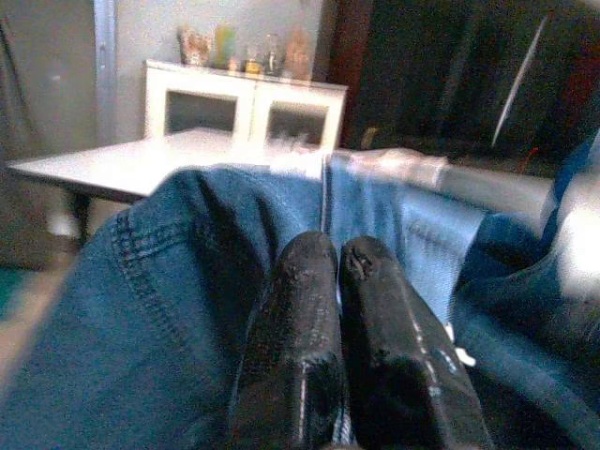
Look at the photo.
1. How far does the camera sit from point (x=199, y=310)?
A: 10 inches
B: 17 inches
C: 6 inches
C
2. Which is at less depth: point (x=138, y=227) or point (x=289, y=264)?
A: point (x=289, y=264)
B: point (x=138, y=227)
A
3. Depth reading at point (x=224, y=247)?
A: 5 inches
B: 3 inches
A
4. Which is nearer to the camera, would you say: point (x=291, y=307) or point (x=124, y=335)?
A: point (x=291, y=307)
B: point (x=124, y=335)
A
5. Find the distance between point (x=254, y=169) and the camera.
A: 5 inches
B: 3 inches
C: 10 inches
A
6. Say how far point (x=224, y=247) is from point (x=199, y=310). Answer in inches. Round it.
1 inch
